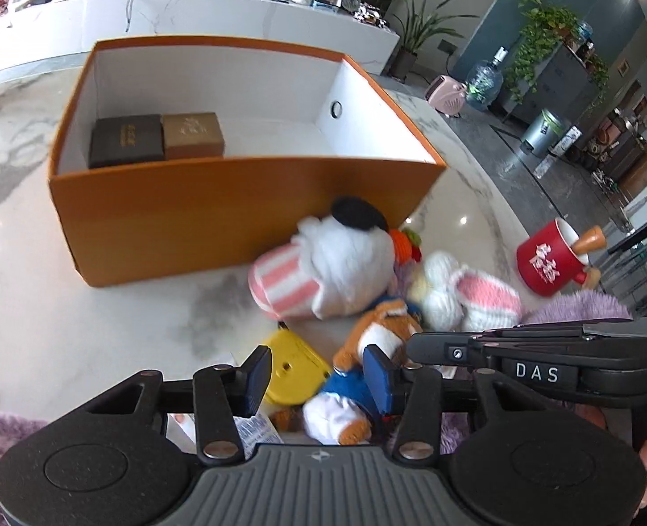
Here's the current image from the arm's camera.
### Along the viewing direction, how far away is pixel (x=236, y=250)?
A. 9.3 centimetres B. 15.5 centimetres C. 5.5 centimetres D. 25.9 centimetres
D. 25.9 centimetres

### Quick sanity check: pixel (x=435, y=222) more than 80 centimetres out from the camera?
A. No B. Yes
A. No

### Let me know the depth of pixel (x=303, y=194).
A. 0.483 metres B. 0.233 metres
B. 0.233 metres

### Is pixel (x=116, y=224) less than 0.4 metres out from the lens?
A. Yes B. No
A. Yes

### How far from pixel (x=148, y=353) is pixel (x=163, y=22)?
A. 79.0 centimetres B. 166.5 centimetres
B. 166.5 centimetres

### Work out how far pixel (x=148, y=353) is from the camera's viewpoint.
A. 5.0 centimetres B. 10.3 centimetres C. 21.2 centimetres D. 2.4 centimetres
C. 21.2 centimetres

